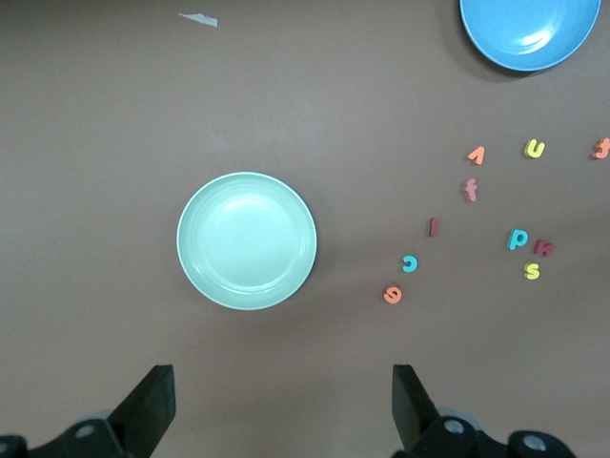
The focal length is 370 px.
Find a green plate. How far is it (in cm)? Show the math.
Position in the image: (247, 240)
Edges: (176, 240), (316, 240)
Span in pixels = 316 - 176 = 140 px
Real span ~ 19.7 cm
Depth = focal length * real span / span in pixels = 370 * 19.7 / 140 = 52.1 cm
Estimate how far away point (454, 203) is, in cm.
55.5
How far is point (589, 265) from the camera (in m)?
0.577
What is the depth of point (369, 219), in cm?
55.3
